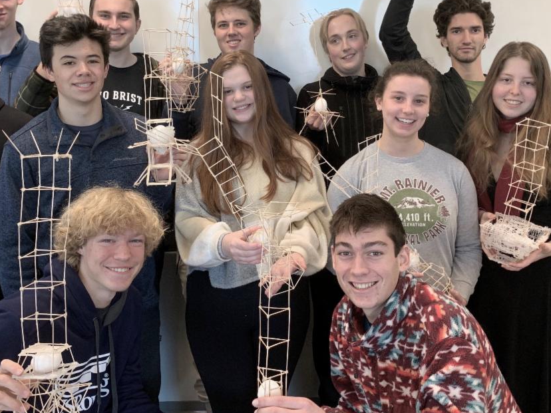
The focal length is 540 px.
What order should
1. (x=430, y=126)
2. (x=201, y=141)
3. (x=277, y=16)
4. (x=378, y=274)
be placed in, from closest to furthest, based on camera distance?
(x=378, y=274) → (x=201, y=141) → (x=430, y=126) → (x=277, y=16)

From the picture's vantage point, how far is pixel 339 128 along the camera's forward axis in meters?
2.21

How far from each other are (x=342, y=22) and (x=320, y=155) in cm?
75

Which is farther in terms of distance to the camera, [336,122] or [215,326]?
[336,122]

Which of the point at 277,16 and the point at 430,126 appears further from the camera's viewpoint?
the point at 277,16

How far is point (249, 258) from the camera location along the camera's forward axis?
1532 millimetres

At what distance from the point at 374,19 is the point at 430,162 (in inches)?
43.7

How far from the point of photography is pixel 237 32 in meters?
2.18

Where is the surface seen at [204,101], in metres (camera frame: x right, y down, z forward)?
(-0.24, -0.35, 1.76)

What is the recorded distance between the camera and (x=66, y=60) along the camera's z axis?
5.16 ft

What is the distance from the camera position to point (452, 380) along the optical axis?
114cm

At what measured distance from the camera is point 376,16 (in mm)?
2594

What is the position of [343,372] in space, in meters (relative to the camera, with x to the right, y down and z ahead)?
(0.18, 0.43, 1.43)

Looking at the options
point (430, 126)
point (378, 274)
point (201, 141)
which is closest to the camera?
point (378, 274)

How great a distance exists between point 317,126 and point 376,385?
1.00 m

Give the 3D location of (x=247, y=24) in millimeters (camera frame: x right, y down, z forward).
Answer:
(-118, -762, 2196)

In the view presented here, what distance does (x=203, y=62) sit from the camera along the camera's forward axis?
2.48 m

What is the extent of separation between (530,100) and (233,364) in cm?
132

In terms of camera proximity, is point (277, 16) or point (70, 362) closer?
point (70, 362)

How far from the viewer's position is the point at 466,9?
7.70 ft

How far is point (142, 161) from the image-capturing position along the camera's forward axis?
170 cm

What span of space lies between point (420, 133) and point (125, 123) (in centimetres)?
116

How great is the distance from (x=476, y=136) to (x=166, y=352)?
1.75 meters
